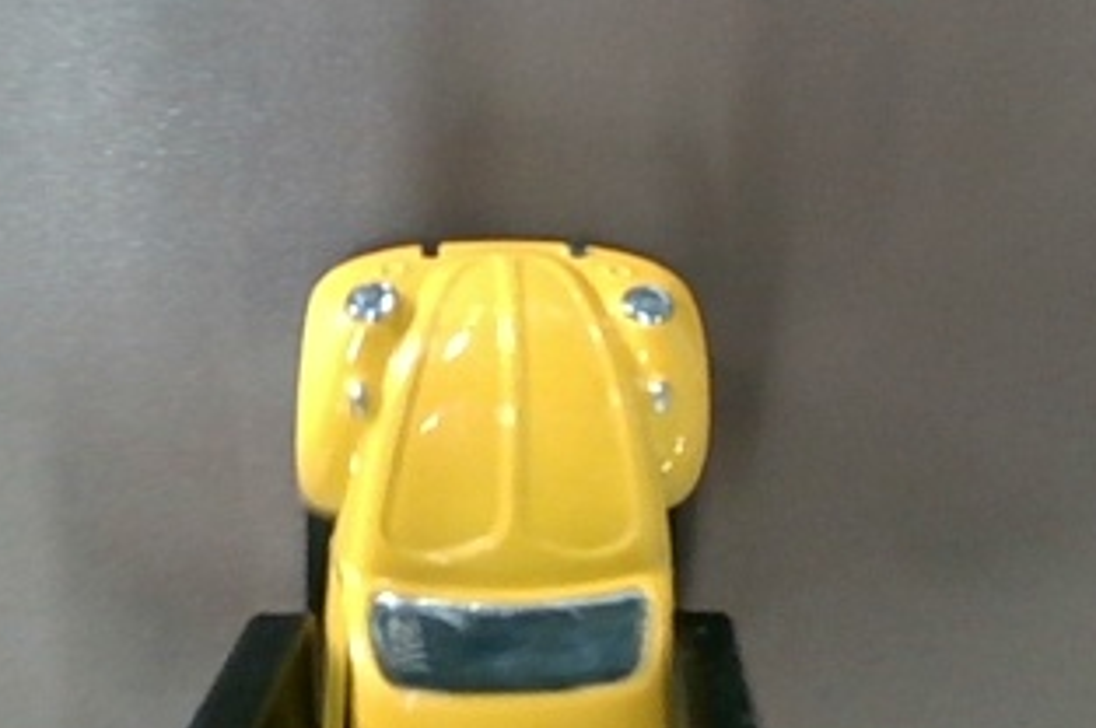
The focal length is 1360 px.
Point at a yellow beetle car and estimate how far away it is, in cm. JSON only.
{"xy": [502, 400], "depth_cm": 14.5}
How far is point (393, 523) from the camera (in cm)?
14.0
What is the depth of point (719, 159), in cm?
16.8
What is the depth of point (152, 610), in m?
0.171
